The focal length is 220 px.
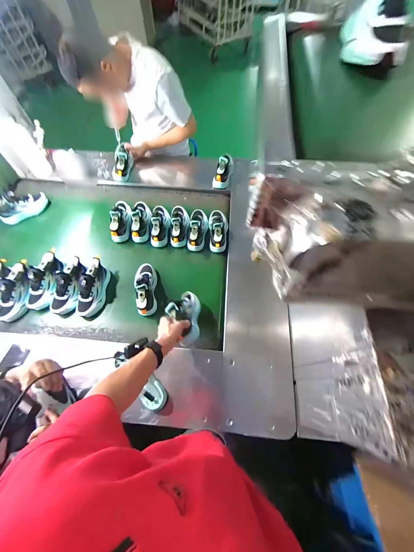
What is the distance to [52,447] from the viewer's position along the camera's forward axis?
20.0 cm

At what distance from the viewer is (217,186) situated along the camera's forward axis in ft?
3.632

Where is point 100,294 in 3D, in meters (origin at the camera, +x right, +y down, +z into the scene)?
(-0.416, 0.073, 0.876)

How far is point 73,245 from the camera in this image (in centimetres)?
133.3

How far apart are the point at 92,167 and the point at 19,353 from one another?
0.911m

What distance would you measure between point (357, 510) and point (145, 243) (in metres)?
1.458

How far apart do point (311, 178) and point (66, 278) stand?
85.9 centimetres

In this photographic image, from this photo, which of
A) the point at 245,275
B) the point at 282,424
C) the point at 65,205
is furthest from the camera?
the point at 65,205

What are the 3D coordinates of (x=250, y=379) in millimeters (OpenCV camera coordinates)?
(148, 352, 763)

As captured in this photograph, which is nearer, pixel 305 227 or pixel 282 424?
pixel 305 227

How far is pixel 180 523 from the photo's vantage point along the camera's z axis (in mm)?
192

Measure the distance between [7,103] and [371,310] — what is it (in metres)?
1.522

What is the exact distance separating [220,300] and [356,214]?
2.292 feet

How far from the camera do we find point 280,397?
2.414 ft

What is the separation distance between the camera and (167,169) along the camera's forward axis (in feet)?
4.358

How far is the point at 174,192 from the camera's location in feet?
3.748

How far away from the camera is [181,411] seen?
75.0 cm

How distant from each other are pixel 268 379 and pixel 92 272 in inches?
28.96

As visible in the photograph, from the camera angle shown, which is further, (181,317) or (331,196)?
(181,317)

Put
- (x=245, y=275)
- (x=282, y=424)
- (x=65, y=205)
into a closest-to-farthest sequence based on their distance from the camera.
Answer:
(x=282, y=424) < (x=245, y=275) < (x=65, y=205)

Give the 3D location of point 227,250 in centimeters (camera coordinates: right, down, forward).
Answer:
(9.0, -11.3, 100.1)

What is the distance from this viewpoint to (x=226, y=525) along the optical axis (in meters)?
0.221
